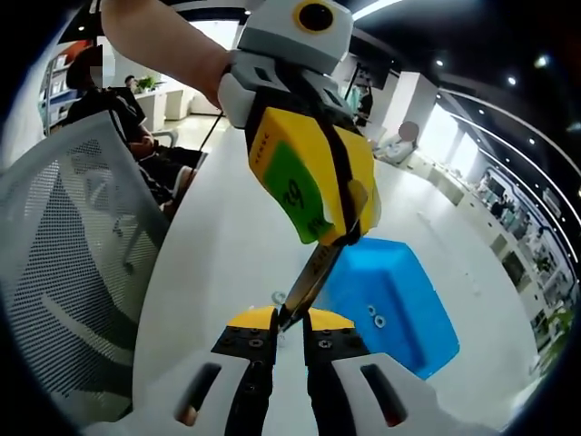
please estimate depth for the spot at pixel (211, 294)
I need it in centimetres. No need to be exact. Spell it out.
Sixteen centimetres.

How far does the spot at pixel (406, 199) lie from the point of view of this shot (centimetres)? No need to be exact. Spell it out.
Fifty-three centimetres.

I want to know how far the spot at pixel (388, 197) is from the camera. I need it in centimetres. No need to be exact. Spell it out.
Forty-nine centimetres.

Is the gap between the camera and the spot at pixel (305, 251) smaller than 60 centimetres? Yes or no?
Yes.

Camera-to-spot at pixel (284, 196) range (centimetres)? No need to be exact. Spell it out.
Six centimetres.

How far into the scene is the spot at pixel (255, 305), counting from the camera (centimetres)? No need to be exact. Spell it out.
Seventeen centimetres.

